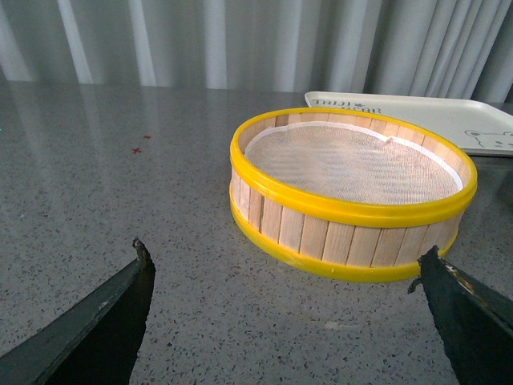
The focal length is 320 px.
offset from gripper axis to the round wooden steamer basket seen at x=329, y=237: right 4.2 centimeters / down 6.6 centimeters
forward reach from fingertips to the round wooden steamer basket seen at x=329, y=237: 10.2 centimeters
